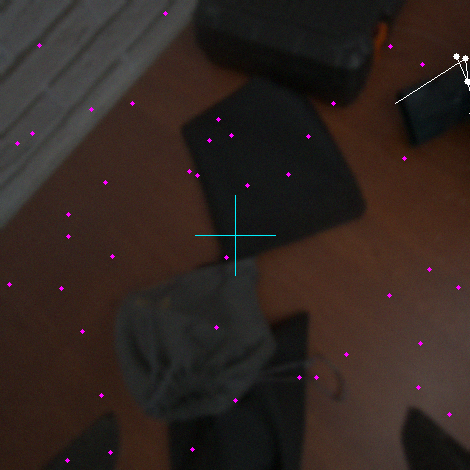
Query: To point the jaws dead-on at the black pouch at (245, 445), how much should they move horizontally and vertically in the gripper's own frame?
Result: Along its own axes, the gripper should go toward the black pouch at (245, 445) by 0.7 inches left and 7.5 inches down.
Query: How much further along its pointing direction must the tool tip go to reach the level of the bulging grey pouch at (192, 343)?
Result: In the pointing direction, the distance still to close between the jaws and the bulging grey pouch at (192, 343) is 4.6 inches.
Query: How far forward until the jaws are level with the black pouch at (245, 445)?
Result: The approach depth from the fingertips to the black pouch at (245, 445) is about 4.3 inches.
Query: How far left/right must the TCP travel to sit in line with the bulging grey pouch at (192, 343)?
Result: To line the gripper up with the bulging grey pouch at (192, 343), it needs to move 2.3 inches left.
